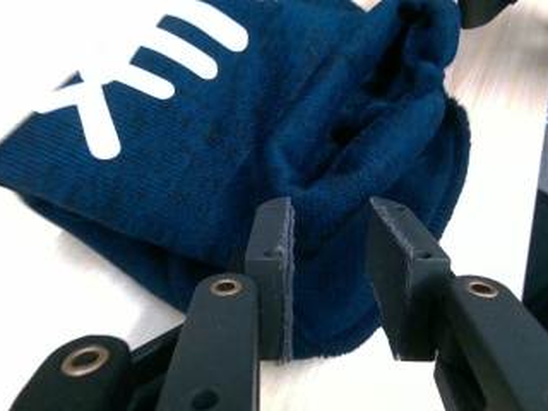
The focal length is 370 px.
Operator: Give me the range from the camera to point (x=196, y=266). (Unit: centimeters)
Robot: Depth: 15 centimeters.
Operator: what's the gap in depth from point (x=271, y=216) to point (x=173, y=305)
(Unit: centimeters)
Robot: 7 centimeters more distance.
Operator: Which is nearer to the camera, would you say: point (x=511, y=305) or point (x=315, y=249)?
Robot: That's point (x=511, y=305).
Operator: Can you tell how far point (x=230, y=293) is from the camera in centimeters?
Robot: 7 centimeters from the camera.
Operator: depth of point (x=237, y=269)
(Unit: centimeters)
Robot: Roughly 9 centimeters.
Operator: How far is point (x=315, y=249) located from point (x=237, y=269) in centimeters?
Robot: Approximately 8 centimeters.
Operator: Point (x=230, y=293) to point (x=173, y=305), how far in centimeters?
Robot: About 10 centimeters.
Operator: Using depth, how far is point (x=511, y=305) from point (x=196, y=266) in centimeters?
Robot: It comes to 12 centimeters.
